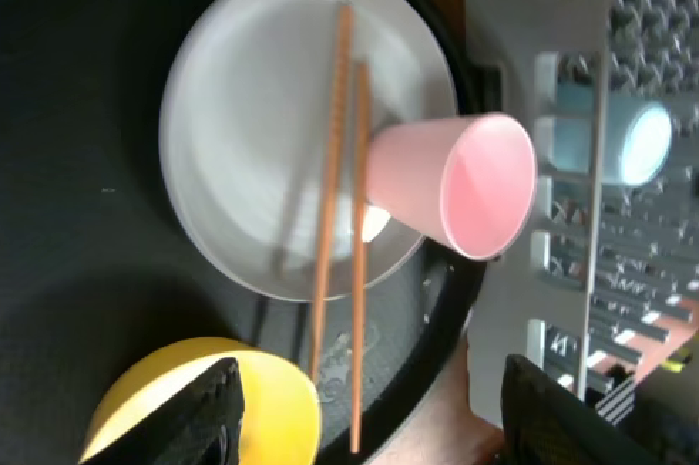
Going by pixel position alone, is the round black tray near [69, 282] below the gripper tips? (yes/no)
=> No
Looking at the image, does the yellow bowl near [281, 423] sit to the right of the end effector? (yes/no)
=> No
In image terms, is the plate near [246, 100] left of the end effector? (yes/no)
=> Yes
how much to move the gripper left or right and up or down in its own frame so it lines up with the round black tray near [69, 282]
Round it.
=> 14 cm left, then 5 cm down
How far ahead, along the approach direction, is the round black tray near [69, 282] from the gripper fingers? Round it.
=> 11 cm
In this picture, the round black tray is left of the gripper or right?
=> Left
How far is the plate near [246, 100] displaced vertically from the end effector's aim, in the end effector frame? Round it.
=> 2 cm up
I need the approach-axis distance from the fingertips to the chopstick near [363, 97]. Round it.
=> 22 cm
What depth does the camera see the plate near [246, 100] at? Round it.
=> 25 cm
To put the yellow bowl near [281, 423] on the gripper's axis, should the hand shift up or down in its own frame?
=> Down
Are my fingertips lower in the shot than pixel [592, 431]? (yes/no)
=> No
